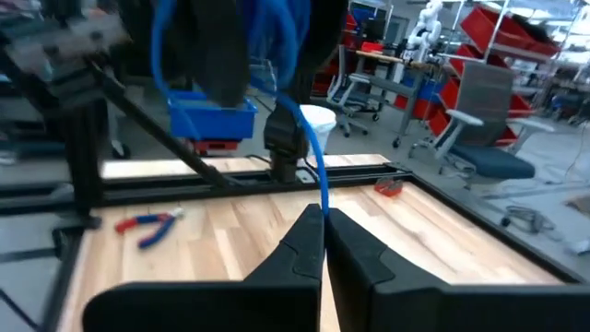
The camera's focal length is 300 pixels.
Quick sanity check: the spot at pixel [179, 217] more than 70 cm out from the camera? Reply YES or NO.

NO

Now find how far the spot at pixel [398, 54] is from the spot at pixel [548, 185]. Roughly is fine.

223 cm

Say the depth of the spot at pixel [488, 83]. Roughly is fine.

215 cm

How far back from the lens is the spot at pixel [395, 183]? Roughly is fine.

74 cm

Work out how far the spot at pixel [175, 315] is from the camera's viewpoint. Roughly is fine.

4 cm

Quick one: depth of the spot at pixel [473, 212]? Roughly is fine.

66 cm

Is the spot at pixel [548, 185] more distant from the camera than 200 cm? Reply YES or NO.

YES

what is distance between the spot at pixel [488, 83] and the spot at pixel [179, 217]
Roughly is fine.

239 cm

